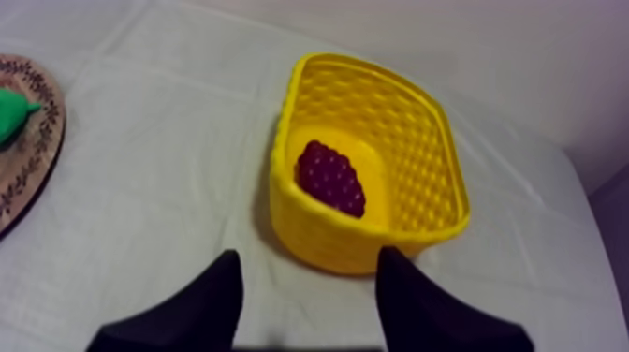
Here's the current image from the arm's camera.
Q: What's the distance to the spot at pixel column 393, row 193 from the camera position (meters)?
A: roughly 0.42 m
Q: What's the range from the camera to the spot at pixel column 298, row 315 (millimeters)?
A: roughly 304 mm
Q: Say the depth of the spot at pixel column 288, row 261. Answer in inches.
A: roughly 13 in
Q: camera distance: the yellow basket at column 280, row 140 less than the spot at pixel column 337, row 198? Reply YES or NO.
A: YES
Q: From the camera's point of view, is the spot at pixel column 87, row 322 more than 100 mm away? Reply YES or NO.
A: YES
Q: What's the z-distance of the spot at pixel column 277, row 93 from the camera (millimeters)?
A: roughly 470 mm
